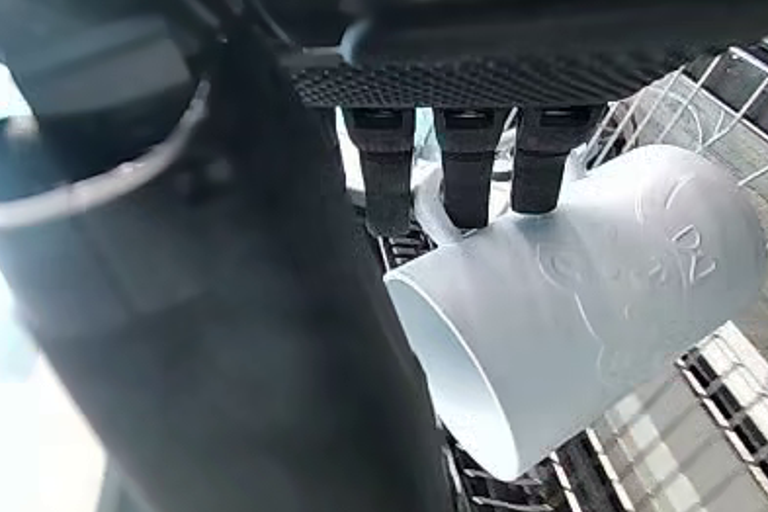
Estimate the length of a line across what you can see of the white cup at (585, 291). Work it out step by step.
Real size ≈ 4.9 cm
Endpoints: (548, 215), (634, 388)
Apparent size = sqrt((634 - 548)^2 + (388 - 215)^2) = 193 px
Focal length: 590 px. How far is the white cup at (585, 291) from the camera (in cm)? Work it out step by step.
Distance = focal length * real size / apparent size = 590 * 4.9 / 193 = 15.0 cm
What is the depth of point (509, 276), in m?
0.142
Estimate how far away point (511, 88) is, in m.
0.076
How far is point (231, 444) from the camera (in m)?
0.051
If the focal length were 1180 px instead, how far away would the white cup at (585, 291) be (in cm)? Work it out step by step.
Distance = focal length * real size / apparent size = 1180 * 4.9 / 193 = 30.0 cm
